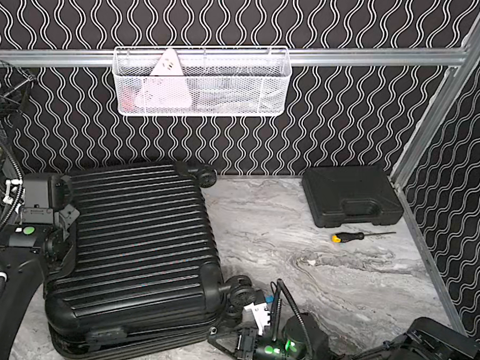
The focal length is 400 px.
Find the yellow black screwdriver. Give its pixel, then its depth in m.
(340, 237), 1.062 m
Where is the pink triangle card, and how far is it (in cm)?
(167, 87), 87.5 cm
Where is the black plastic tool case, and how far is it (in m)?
(360, 194), 1.098 m
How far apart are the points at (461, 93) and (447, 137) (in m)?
0.11
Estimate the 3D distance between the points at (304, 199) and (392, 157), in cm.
30.7
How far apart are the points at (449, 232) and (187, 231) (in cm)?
70.0
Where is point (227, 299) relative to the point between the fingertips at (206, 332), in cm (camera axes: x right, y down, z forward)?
3.7, -7.5, -3.7
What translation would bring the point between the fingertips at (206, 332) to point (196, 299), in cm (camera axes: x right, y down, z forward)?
-2.3, -7.9, -5.4
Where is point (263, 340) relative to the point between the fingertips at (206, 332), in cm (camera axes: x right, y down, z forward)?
10.3, -0.1, -5.5
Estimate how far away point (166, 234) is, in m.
0.83
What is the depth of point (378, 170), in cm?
119.6
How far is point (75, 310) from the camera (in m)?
0.74
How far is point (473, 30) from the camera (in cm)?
91.0
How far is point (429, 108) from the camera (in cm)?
107.0
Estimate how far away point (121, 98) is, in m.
0.91
